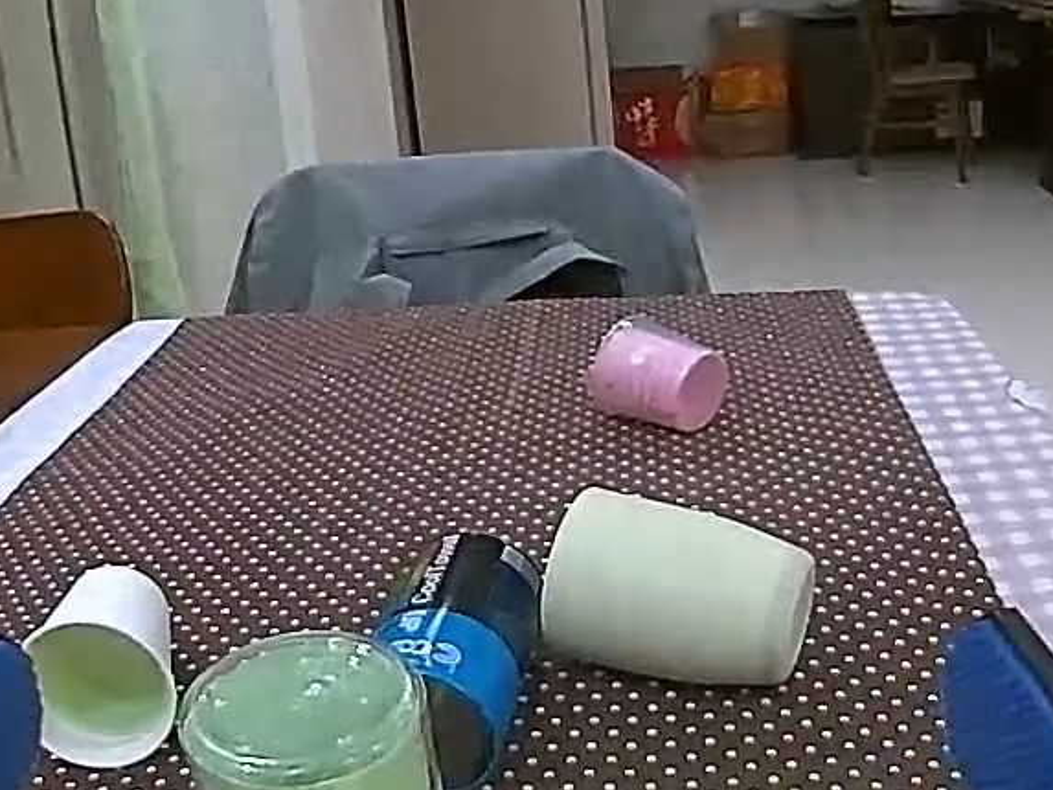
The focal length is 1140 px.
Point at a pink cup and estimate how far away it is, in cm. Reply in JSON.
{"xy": [656, 375], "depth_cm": 70.8}
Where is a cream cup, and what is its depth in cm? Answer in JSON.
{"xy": [680, 586], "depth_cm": 45.2}
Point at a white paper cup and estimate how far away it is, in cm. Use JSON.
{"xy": [105, 660], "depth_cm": 45.8}
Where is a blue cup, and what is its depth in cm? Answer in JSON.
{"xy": [464, 638], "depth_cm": 42.5}
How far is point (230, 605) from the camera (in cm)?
57.1
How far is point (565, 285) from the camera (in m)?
1.200
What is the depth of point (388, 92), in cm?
383.8
